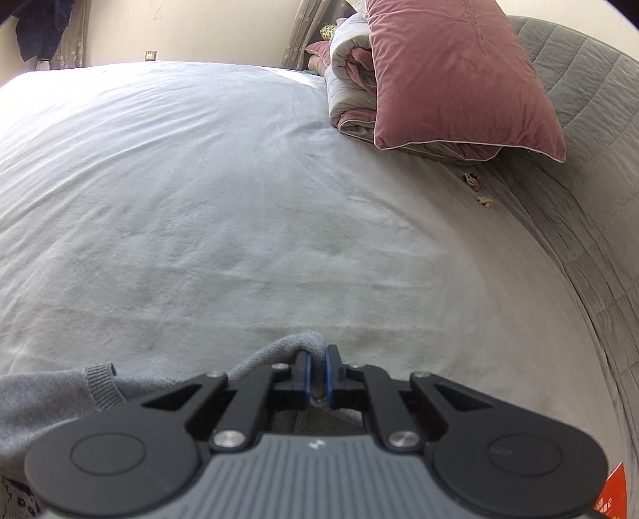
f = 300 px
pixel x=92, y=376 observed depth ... 7.0 in.
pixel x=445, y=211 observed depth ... 20.2 in.
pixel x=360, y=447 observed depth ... 2.3 in.
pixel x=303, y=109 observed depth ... 26.9 in.
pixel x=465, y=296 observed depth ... 14.8 in.
